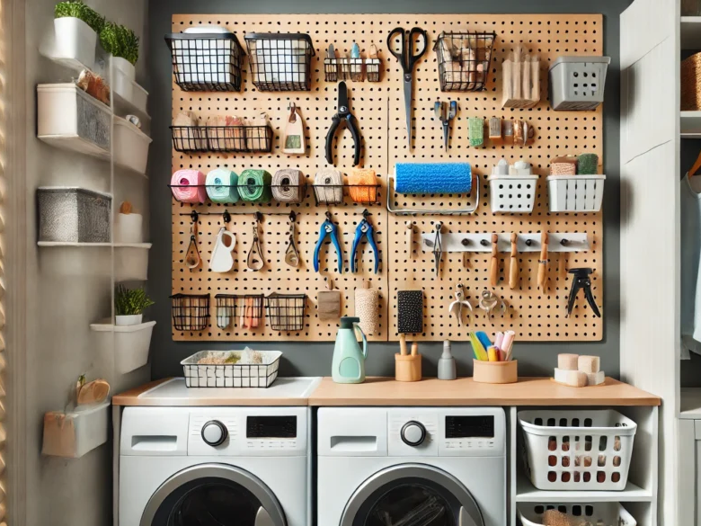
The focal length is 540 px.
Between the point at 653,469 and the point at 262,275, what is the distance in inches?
68.8

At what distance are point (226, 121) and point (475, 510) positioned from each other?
73.4 inches

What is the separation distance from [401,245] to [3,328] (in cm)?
149

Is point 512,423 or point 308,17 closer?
point 512,423

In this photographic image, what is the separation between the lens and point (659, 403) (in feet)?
6.30

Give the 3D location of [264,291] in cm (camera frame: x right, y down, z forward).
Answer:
(-38, 13, 246)

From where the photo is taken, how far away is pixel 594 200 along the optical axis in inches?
87.5

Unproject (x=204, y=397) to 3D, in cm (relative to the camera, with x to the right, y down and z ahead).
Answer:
(-54, 50, 204)

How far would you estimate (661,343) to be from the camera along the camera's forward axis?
6.49 ft

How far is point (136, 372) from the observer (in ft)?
7.68

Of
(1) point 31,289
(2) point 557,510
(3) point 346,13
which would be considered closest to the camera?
(1) point 31,289

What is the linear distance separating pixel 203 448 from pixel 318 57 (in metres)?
1.70

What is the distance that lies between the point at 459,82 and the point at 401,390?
4.32 ft

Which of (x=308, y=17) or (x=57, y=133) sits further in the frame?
(x=308, y=17)

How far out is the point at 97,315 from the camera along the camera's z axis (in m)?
2.08

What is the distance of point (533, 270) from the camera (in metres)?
2.39

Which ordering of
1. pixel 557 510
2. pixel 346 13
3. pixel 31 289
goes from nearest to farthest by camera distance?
pixel 31 289 < pixel 557 510 < pixel 346 13

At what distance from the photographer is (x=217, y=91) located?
2.48m

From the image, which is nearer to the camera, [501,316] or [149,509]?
[149,509]

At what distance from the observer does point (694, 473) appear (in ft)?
6.04

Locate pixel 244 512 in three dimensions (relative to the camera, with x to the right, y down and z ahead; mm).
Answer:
(-396, 935, 2053)

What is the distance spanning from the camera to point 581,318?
2.37 metres

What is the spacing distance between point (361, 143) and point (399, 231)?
1.41ft
